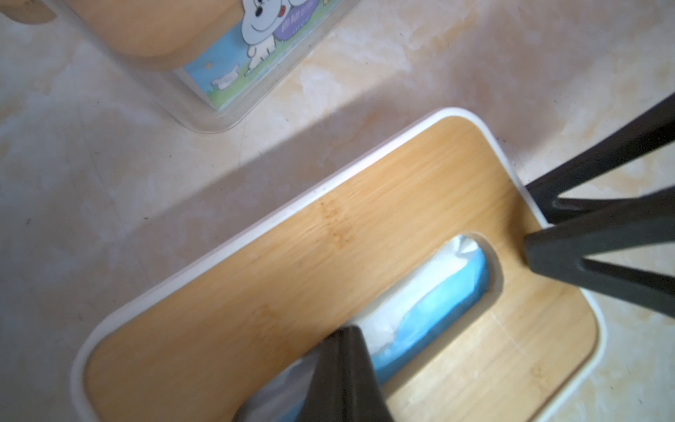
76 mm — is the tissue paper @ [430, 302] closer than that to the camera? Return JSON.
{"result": false}
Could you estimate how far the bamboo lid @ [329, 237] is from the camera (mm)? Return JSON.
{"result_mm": 94}
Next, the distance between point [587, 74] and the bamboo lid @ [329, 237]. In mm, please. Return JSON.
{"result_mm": 266}
